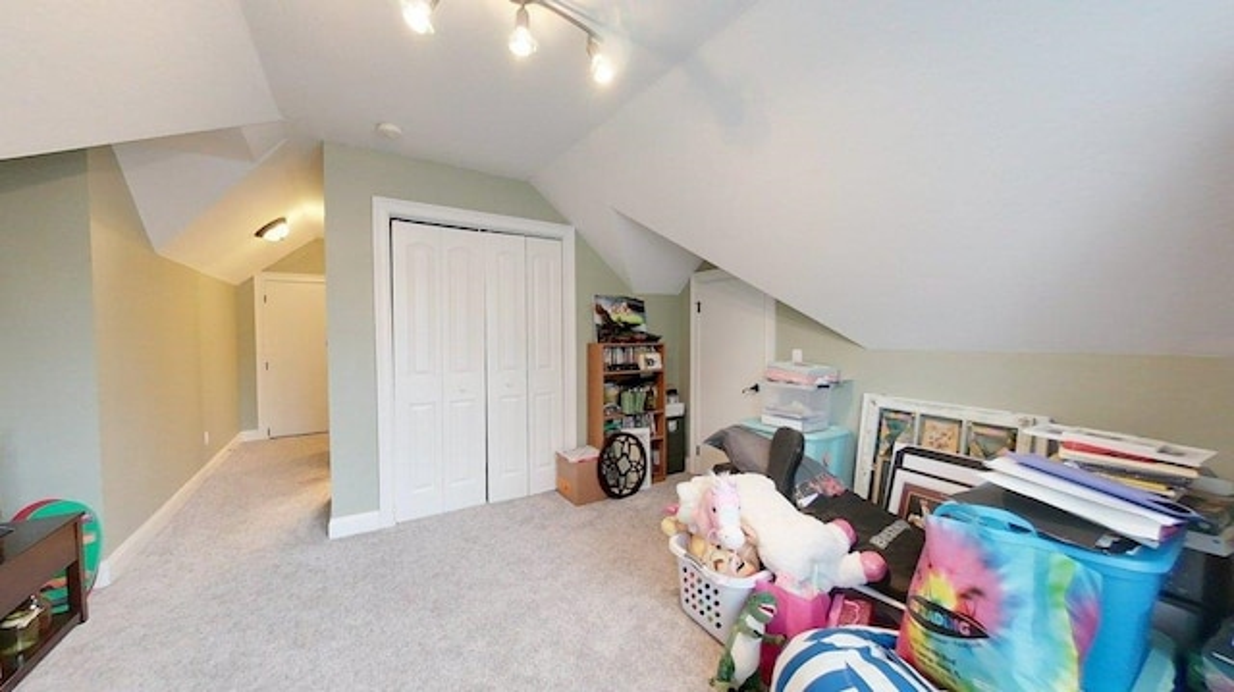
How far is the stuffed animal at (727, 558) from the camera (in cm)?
170.2
